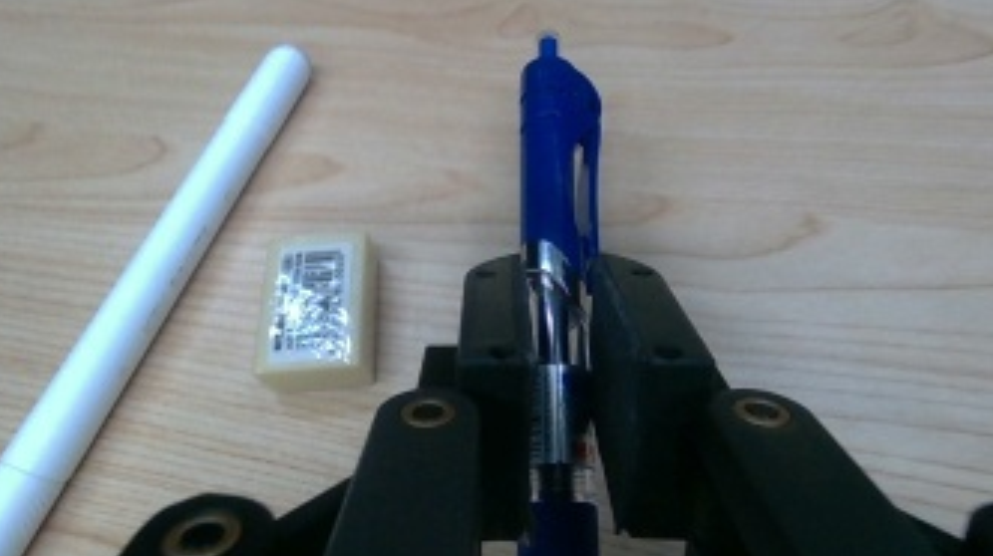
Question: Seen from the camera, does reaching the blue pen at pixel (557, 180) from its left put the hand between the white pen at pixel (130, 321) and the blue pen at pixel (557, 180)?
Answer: yes

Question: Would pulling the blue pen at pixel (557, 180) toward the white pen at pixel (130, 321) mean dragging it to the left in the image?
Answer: yes

